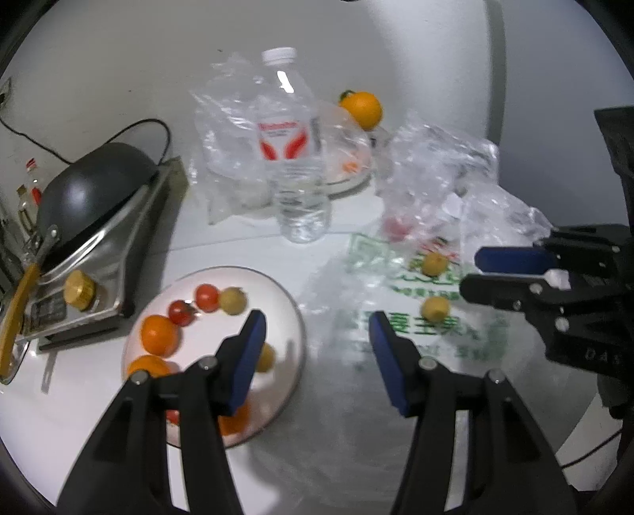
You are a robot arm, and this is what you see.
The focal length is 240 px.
Camera distance of the spot at pixel (445,143)?

approximately 21.5 cm

Could you estimate how far the spot at pixel (295,267) is from the camera?

approximately 27.0 cm

distance from camera to the spot at pixel (167,357)?

approximately 18.5 cm

Going by depth from the camera, is the spot at pixel (243,105) the nearer one relative to the spot at pixel (149,104)? Return a boolean.

true

quick check: the spot at pixel (446,302) or the spot at pixel (148,128) closer to cam?

the spot at pixel (446,302)

